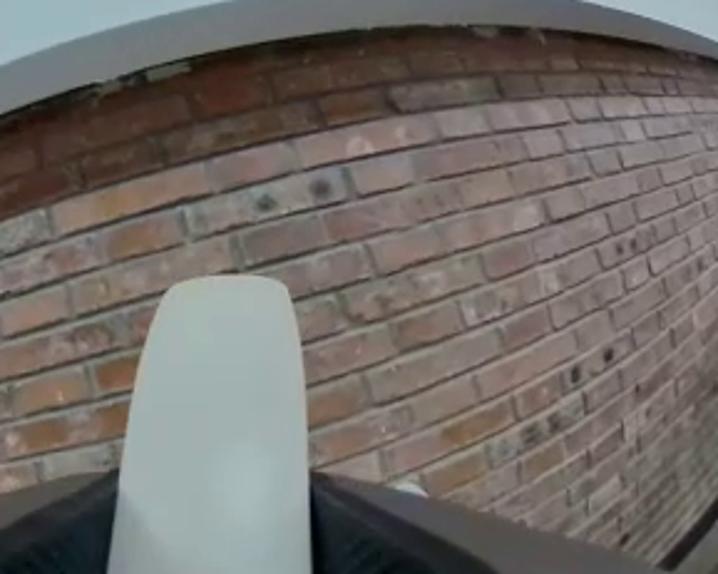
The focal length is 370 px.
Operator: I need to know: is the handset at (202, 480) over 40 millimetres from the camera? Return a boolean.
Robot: True
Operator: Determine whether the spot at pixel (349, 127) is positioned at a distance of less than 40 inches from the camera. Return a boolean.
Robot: True
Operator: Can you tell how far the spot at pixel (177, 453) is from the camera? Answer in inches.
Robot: 2.9 inches
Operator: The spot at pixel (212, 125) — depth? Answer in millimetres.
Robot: 498 millimetres
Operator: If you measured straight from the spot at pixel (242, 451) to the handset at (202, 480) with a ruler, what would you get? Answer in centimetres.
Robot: 1.2 centimetres
